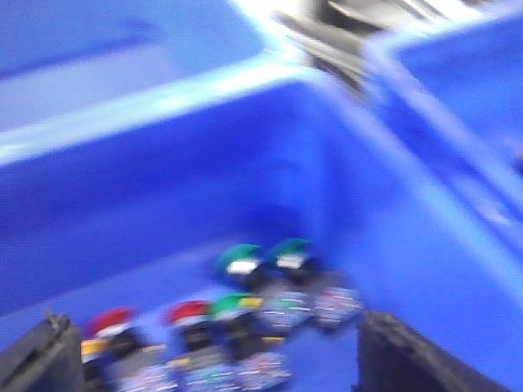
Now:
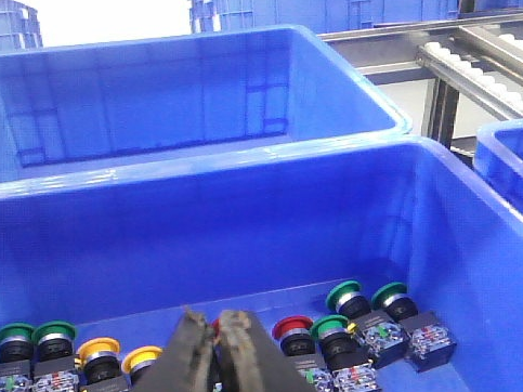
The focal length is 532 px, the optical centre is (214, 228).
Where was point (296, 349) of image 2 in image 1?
[194, 341]
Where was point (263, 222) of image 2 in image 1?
[137, 193]
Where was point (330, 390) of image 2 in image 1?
[237, 387]
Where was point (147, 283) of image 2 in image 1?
[1, 283]
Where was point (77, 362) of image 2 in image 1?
out of view
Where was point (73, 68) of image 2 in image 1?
out of view
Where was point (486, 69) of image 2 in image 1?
out of view
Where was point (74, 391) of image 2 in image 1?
out of view
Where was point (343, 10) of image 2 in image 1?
out of view
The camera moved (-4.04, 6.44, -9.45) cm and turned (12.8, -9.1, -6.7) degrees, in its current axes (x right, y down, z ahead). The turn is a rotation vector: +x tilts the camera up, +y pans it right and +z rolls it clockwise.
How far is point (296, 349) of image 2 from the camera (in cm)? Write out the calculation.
Match in image 1: (194, 341)
Lens distortion: small
Corrected for the turn = (194, 341) rotated by (-12.8, 9.1, 6.7) degrees = (259, 476)
Disparity in y = 476 - 349 = 127 px
Pixels from centre = 476 - 228 = 248 px
Depth = (focal length · move down - pixels from centre · move ahead) / disparity = (532 · 6.44 - 248 · (-9.45)) / 127 = (3426.08 - (-2343.6)) / 127 = 5769.68 / 127 = 45.4 cm
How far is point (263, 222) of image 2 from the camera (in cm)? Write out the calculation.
Match in image 1: (137, 193)
Lens distortion: small
Corrected for the turn = (137, 193) rotated by (-12.8, 9.1, 6.7) degrees = (219, 309)
Disparity in y = 309 - 222 = 87 px
Pixels from centre = 309 - 228 = 81 px
Depth = (focal length · move down - pixels from centre · move ahead) / disparity = (532 · 6.44 - 81 · (-9.45)) / 87 = (3426.08 - (-765.45)) / 87 = 4191.53 / 87 = 48.2 cm
